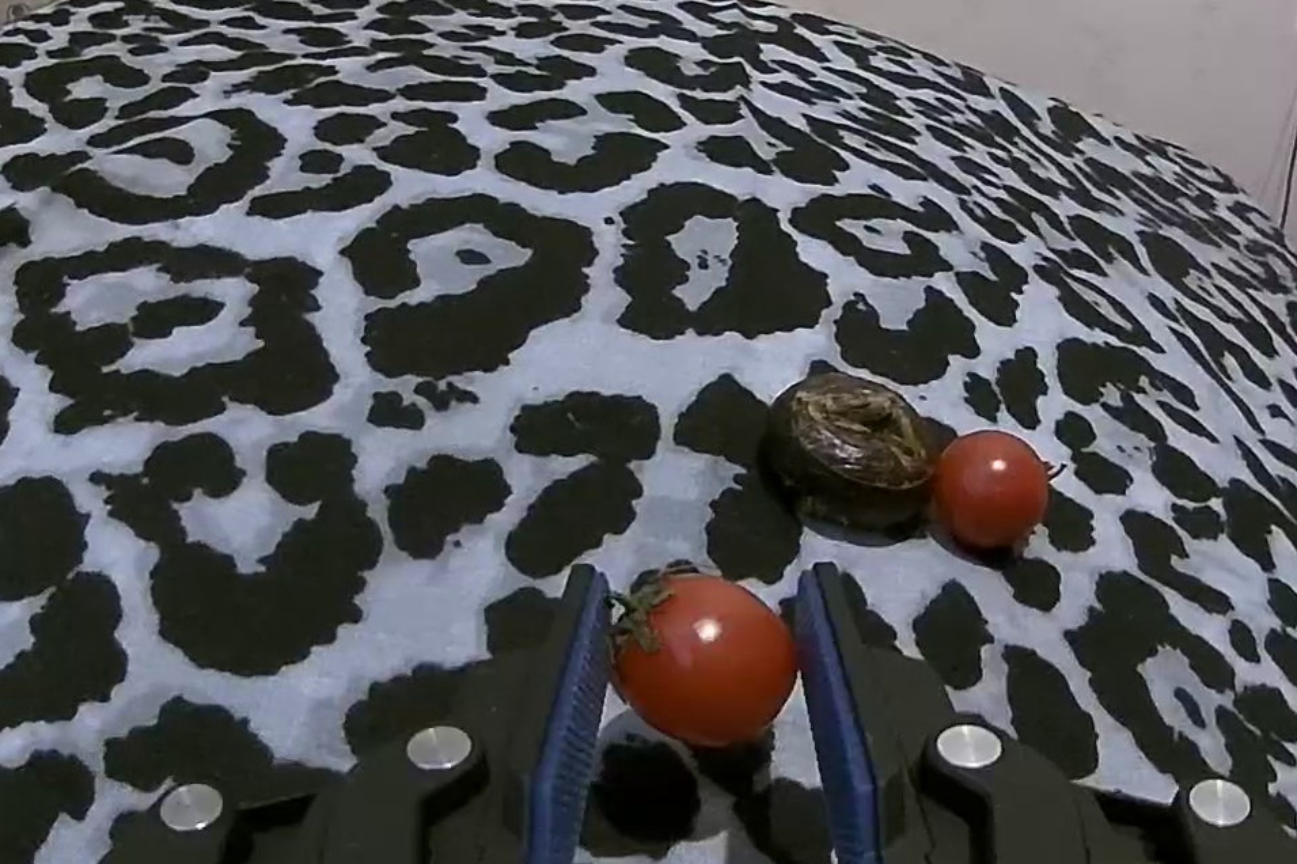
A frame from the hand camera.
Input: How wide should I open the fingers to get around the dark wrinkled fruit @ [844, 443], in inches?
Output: Around 1.5 in, I'd say.
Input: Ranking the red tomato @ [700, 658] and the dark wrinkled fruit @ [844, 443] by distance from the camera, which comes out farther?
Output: The dark wrinkled fruit sits farther back.
